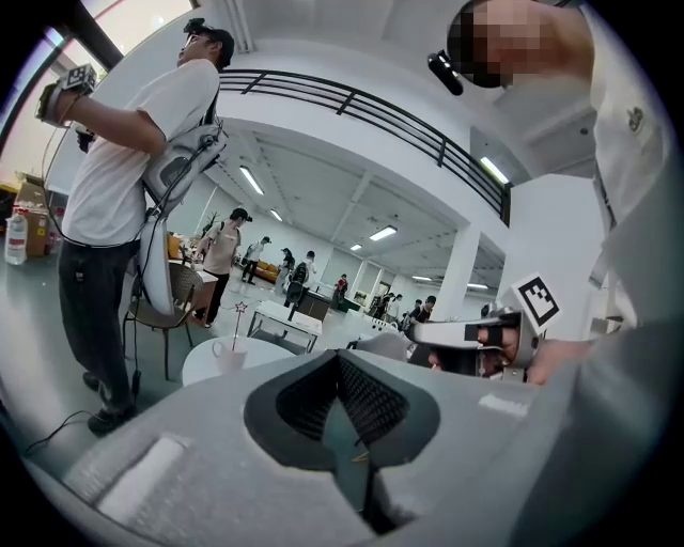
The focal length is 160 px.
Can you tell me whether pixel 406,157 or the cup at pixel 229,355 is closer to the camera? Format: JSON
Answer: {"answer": "cup at pixel 229,355"}
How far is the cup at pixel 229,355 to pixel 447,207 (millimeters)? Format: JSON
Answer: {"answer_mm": 2452}
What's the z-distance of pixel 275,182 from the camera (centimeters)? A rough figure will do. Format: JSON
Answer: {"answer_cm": 356}
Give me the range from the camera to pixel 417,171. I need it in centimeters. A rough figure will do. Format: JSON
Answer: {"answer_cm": 165}
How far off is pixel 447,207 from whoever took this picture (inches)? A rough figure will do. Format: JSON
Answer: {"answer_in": 69}
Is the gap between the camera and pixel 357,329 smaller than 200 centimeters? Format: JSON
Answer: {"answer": false}
